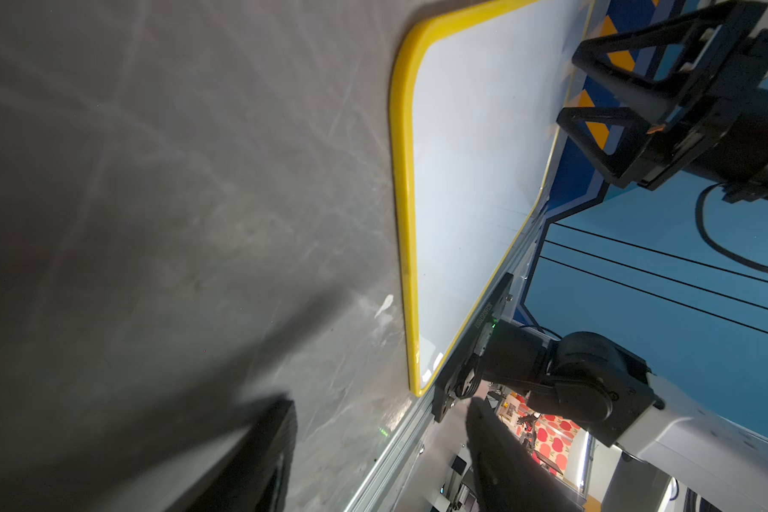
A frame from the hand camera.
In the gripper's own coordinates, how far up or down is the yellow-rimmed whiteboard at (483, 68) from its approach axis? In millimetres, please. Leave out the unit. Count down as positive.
-98
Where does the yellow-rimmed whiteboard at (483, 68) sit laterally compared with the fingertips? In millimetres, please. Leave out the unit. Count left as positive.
-42
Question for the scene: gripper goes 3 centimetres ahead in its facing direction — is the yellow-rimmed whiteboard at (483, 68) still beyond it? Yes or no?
yes
